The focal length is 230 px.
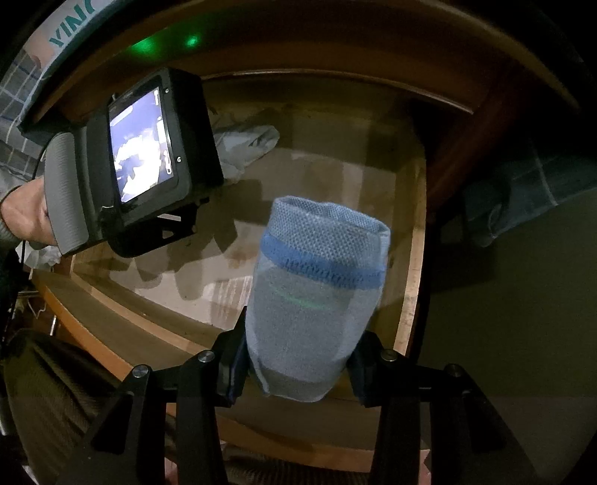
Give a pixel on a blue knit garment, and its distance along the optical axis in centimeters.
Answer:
[317,299], 7.1 centimeters

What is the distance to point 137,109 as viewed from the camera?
0.091 meters

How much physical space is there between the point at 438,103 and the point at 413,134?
7.3 cm

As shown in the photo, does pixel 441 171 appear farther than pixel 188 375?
Yes

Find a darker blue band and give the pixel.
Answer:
(320, 266)

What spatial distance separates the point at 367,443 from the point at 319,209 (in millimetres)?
103

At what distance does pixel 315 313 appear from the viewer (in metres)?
0.072

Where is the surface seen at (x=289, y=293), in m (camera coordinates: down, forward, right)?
(0.013, 0.073, -0.003)

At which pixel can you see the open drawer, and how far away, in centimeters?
(410,299), 13.8 centimeters

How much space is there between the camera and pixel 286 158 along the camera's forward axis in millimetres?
246

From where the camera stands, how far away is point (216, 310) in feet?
0.710

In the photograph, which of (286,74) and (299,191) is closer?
(286,74)

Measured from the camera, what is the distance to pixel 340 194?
0.230 meters

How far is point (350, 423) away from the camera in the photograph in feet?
0.302

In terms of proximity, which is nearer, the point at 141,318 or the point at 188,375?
the point at 188,375

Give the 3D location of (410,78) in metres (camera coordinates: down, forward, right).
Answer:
(-0.097, 0.090, 0.063)

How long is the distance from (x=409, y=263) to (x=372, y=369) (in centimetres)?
9.4

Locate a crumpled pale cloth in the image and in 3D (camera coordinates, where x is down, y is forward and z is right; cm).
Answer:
(250, 143), at (-10.8, 20.6, -4.7)

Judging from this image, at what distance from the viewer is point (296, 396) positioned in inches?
3.43

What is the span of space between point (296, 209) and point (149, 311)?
0.191 meters

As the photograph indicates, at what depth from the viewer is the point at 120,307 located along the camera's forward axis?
15.8 centimetres
